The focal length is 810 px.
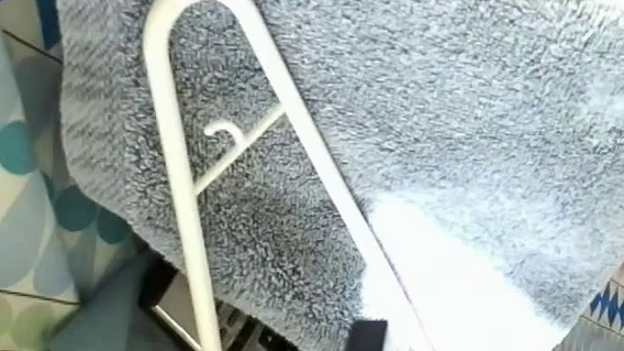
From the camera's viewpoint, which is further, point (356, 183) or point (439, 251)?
point (439, 251)

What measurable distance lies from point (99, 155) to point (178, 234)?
0.125 ft

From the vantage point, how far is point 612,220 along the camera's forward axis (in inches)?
14.04

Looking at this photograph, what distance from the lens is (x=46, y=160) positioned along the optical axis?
313 mm

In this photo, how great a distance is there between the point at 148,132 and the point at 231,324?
107 mm

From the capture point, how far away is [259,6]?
290mm

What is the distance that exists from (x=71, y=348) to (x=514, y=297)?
0.20 m

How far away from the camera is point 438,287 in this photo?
13.96 inches

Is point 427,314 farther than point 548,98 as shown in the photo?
Yes

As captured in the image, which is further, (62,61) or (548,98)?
(62,61)

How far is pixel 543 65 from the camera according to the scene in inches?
11.28

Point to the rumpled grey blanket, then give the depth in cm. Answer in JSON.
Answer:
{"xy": [510, 78], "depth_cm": 29.0}

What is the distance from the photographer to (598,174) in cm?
32.4

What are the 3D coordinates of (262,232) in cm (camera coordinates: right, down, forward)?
(-1.8, 2.2, 31.6)

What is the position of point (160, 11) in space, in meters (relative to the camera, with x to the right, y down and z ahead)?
(-0.046, -0.051, 0.273)

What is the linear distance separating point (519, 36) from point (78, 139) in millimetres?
158

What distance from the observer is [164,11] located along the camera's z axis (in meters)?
0.27

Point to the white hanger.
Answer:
(190, 244)

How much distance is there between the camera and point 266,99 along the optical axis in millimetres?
299
